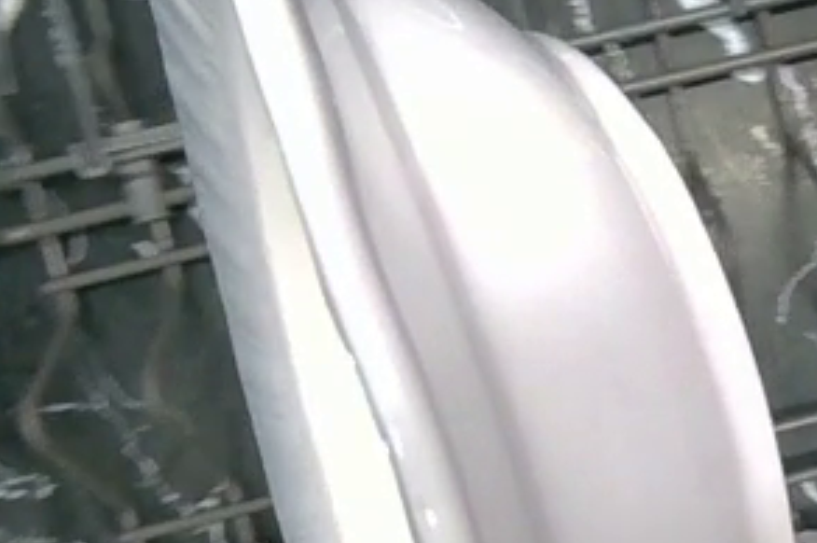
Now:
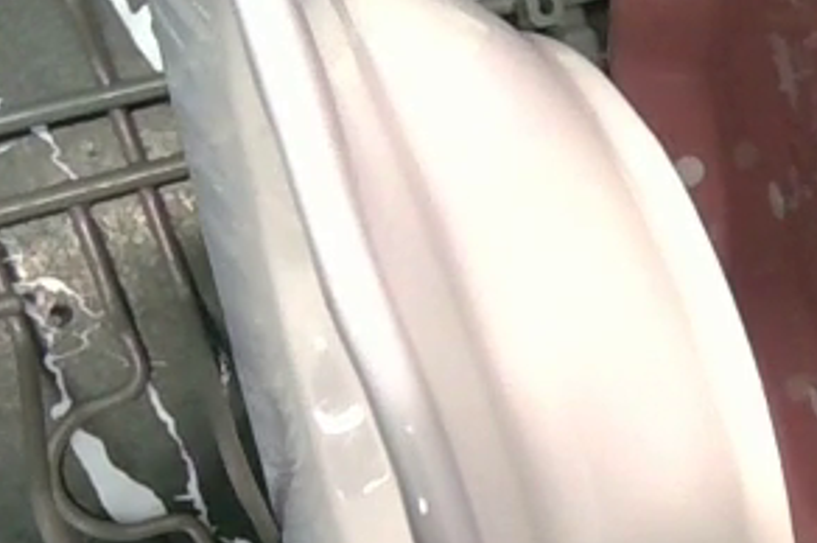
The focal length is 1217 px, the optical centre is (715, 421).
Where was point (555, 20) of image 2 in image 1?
out of view
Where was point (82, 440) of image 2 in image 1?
hidden
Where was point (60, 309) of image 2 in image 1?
hidden
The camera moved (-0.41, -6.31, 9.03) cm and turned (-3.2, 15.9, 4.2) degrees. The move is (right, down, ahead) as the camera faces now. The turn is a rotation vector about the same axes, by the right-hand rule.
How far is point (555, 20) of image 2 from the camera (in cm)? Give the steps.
In image 1: out of view, so can't triangulate
Depth ≈ 23.5 cm
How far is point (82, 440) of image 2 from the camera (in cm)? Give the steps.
In image 1: hidden, so can't triangulate
Depth ≈ 22.7 cm
